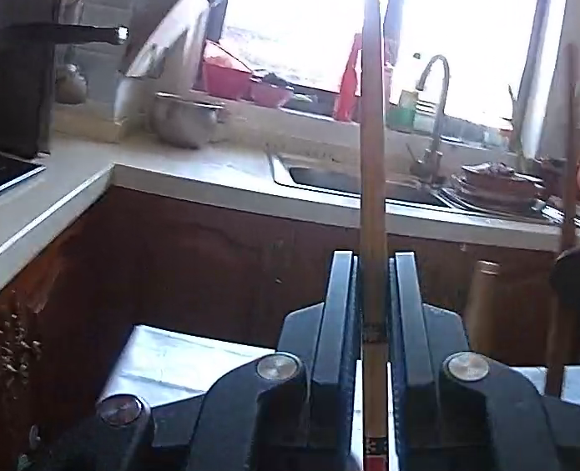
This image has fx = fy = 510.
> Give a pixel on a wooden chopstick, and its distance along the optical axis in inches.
(373, 121), 5 inches
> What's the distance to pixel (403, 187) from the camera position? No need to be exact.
Roughly 53 inches.
